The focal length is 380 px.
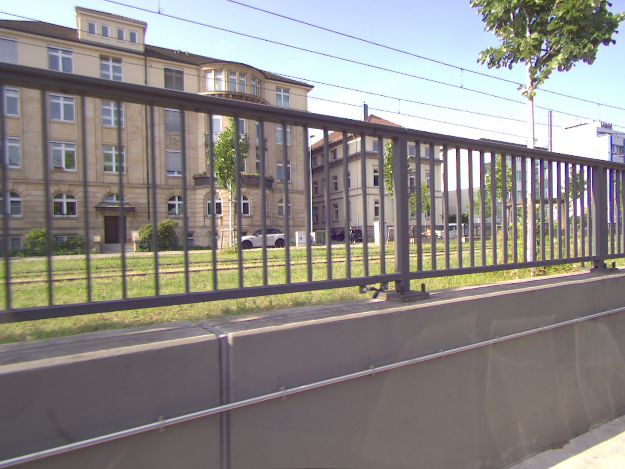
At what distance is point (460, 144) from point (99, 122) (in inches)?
85.0

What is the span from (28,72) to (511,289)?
2831 millimetres

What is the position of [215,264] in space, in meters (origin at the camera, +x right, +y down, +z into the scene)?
(-2.48, 0.73, 9.82)

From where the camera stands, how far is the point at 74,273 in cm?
797

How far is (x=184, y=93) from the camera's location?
1.67 meters

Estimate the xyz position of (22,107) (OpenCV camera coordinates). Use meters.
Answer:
(-1.04, -0.44, 1.39)

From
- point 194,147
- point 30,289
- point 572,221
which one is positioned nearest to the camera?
point 572,221

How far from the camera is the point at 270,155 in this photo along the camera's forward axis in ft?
129

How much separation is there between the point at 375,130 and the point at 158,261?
402 inches

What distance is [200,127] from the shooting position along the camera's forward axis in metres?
1.76

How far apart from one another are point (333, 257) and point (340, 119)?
29.7ft

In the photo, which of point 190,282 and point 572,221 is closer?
point 572,221

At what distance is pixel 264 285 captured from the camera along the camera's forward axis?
16.5ft

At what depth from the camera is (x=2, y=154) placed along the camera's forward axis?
1.41 meters

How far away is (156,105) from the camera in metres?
1.68

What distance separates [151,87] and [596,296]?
11.8 ft

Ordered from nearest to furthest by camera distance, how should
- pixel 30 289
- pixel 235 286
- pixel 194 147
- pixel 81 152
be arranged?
pixel 81 152 → pixel 235 286 → pixel 30 289 → pixel 194 147

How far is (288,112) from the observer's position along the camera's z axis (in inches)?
75.7

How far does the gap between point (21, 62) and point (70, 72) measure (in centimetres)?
14

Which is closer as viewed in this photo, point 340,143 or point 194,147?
point 340,143

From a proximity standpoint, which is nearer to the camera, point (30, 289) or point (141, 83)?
point (141, 83)

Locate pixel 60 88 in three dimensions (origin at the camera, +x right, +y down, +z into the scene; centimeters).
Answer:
(-96, -53, 147)

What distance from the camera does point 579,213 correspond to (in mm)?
3487
